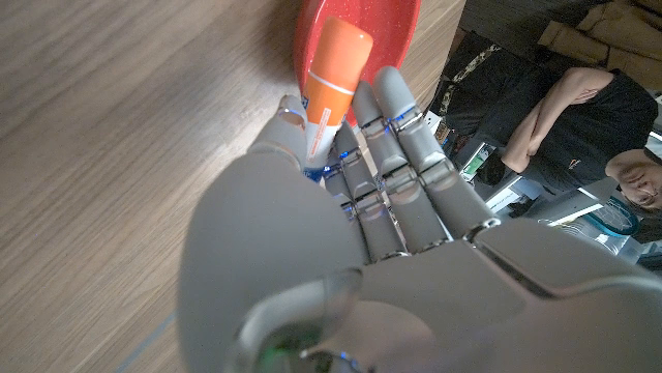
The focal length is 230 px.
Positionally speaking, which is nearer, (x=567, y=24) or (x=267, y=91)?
(x=267, y=91)

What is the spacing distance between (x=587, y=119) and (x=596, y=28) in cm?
37.3

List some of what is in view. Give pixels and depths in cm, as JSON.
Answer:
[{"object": "glue stick", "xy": [333, 77], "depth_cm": 11.1}]

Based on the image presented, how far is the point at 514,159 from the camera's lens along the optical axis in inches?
48.81

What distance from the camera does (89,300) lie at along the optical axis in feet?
0.783

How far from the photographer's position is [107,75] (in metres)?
0.146

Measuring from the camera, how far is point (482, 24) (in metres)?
1.329

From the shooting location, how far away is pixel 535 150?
1.203 m

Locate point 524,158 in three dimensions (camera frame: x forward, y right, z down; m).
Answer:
(1.223, 1.029, -0.196)

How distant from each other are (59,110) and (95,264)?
0.146 meters

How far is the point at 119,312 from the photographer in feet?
0.913

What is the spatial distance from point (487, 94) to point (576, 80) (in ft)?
1.058

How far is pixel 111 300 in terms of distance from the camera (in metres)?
0.259

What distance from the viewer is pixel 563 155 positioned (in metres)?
1.149

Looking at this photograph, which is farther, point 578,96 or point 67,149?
point 578,96

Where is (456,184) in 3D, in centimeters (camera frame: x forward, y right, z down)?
(9.6, 5.2, -0.5)

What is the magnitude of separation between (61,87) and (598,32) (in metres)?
1.749

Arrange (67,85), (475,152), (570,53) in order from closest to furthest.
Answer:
1. (67,85)
2. (570,53)
3. (475,152)
